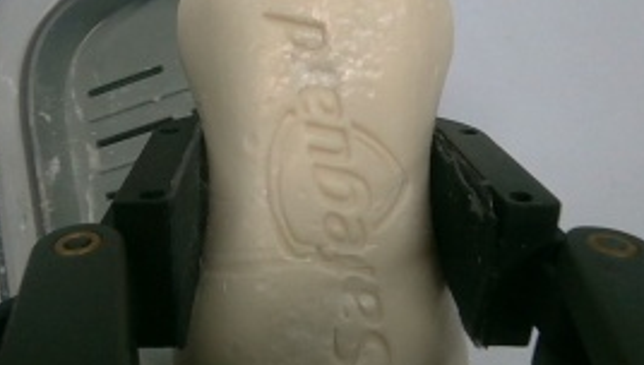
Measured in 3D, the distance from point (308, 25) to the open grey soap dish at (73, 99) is 4 in.
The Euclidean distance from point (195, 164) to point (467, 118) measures 5 in.
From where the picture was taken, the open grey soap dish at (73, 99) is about 6 in away.
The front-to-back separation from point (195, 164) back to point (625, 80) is 4 in.
